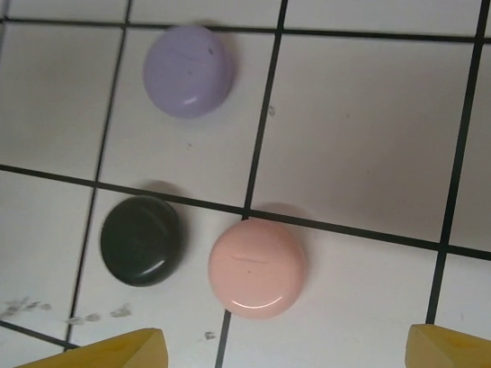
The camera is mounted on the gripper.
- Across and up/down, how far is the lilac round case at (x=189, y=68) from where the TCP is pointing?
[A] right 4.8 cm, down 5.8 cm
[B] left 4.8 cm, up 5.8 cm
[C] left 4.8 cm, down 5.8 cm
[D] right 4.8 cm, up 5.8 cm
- B
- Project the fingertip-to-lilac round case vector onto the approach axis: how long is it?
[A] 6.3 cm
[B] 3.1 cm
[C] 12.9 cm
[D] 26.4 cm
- C
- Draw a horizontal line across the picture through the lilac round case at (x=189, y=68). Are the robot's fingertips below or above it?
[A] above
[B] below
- B
